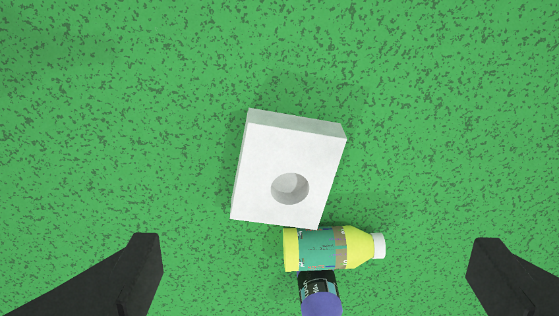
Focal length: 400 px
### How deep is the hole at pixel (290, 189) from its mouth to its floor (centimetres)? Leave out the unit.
2.2

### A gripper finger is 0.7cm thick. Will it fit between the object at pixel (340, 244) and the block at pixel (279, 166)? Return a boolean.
True

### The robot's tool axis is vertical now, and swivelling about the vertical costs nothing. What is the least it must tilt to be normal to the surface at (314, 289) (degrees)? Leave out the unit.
90

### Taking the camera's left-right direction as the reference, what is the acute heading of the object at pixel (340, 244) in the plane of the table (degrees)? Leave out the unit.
0

